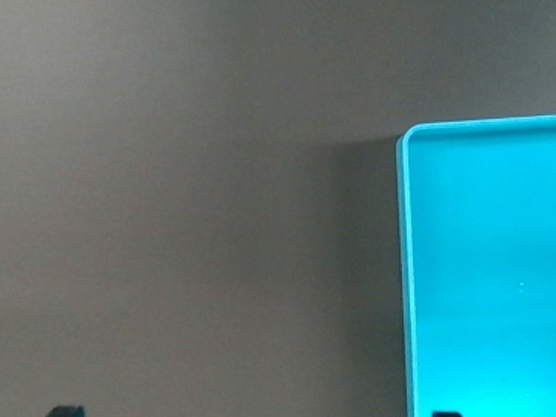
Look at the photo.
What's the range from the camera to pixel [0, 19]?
~54 centimetres
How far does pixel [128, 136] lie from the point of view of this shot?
~55 centimetres
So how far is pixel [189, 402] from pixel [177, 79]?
~31 centimetres
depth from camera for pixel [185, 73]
~54 centimetres
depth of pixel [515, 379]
~56 centimetres
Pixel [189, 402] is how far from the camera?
~58 centimetres
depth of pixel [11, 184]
~56 centimetres
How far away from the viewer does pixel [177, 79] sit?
~54 centimetres
